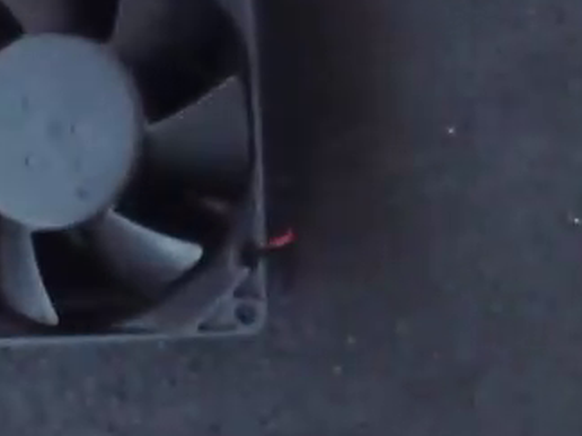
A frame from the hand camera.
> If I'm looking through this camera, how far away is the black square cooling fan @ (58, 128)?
About 8.2 in from the camera.
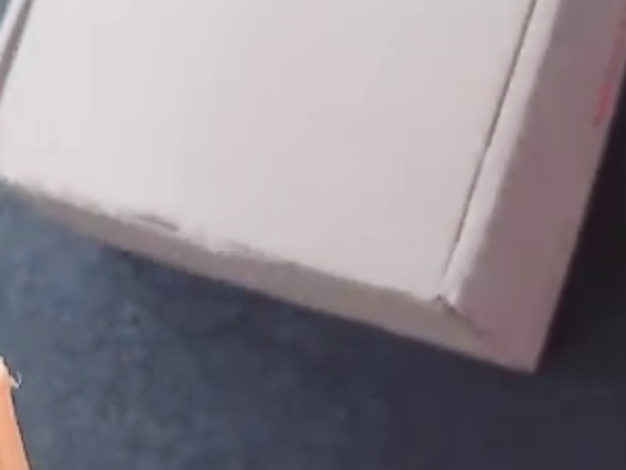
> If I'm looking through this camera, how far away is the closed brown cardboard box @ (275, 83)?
About 12.2 in from the camera.
